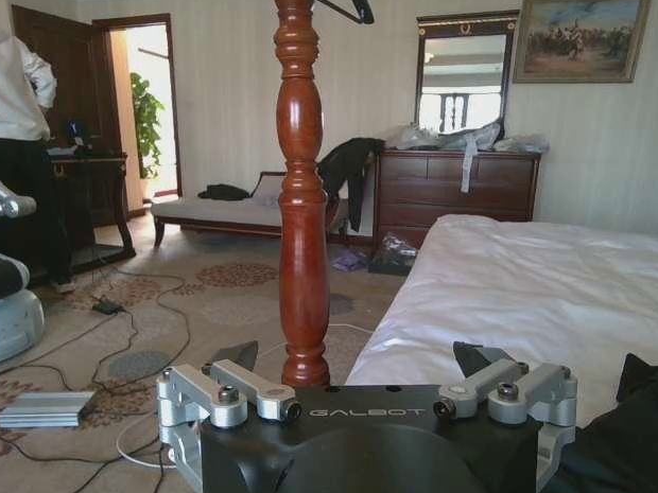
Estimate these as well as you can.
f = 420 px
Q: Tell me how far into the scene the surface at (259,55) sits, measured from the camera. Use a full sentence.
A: The distance between the lens and the surface at (259,55) is 150 in.
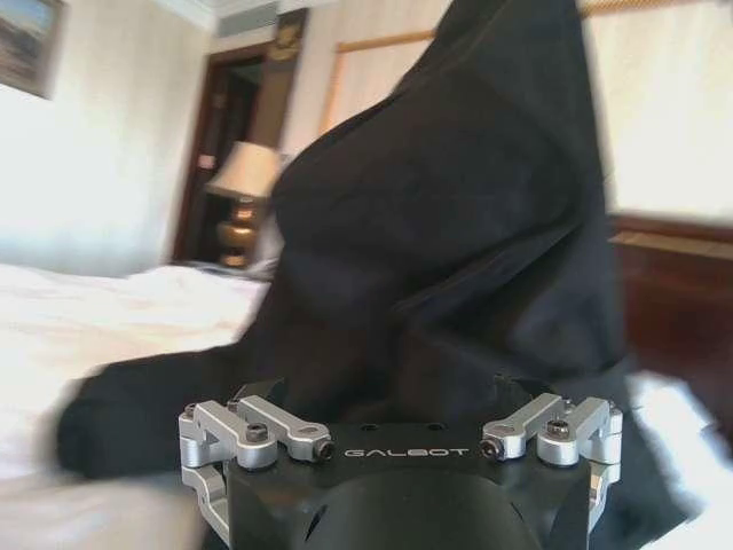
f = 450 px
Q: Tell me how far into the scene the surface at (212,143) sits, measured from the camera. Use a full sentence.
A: The distance between the lens and the surface at (212,143) is 141 in.
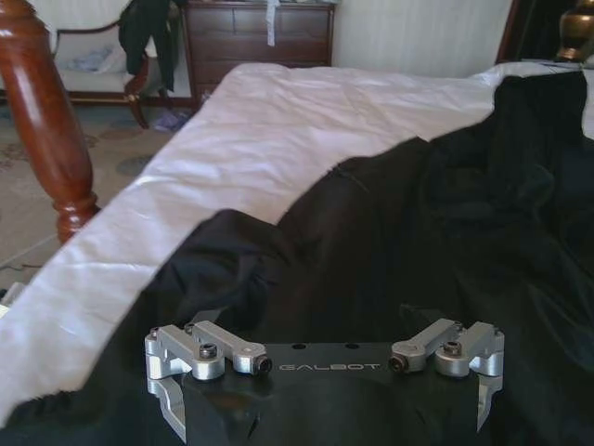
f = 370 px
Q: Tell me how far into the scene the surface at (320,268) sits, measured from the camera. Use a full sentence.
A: The distance between the lens and the surface at (320,268) is 12 in.
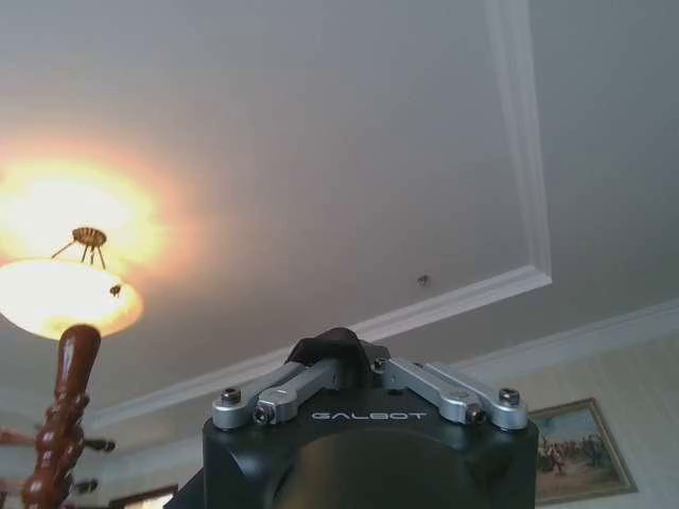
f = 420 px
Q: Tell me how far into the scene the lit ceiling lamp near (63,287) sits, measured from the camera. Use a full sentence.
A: The distance between the lens and the lit ceiling lamp near (63,287) is 61 in.
